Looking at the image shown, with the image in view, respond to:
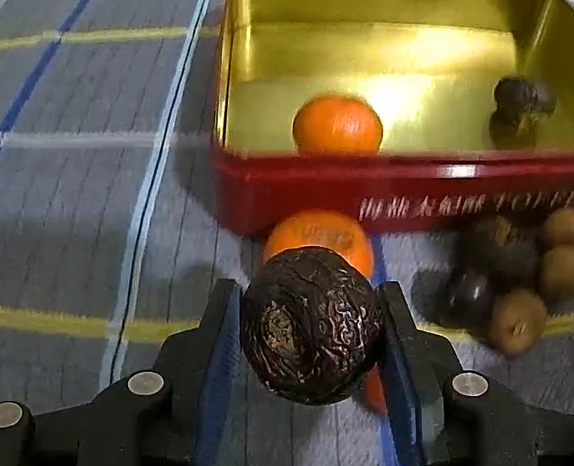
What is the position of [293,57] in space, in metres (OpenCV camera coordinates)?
(0.004, -0.111, 0.287)

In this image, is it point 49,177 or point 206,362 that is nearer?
point 206,362

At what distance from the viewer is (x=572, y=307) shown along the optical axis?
0.616ft

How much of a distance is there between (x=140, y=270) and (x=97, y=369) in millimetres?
48

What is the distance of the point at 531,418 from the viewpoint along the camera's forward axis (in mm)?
66

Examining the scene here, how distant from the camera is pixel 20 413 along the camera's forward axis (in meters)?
0.067

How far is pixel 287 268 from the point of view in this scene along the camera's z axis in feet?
0.358

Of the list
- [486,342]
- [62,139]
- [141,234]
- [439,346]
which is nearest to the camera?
[439,346]

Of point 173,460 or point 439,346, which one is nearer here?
point 173,460

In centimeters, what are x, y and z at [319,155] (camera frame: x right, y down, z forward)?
(1.2, -2.8, 17.1)

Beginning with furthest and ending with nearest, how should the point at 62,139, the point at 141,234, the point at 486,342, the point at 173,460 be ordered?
the point at 62,139 > the point at 141,234 > the point at 486,342 > the point at 173,460

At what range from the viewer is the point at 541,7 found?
0.941 ft

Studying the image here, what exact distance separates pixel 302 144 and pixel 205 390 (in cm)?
15.1

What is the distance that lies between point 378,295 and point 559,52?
29.0cm

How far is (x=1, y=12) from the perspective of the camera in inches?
13.32

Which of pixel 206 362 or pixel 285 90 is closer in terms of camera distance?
pixel 206 362

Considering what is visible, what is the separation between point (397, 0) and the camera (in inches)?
11.53

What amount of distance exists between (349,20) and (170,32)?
12.8 centimetres

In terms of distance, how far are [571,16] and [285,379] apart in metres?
0.309

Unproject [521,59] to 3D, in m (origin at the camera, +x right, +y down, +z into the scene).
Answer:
(0.172, -0.123, 0.300)

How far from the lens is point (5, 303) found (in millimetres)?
185

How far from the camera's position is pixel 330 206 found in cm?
19.1

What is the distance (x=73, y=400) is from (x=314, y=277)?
4.69 inches
